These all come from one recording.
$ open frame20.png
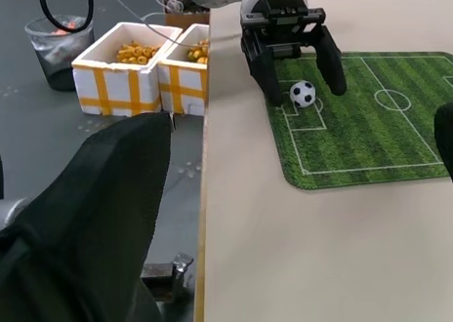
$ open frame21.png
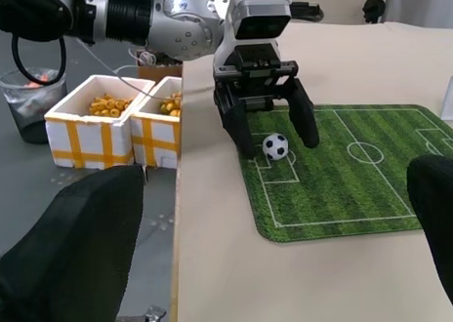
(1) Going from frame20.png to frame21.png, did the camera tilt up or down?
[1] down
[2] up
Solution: 2
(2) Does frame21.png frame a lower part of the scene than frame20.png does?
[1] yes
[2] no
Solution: 2
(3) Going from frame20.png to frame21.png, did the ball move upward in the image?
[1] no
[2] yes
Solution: 1
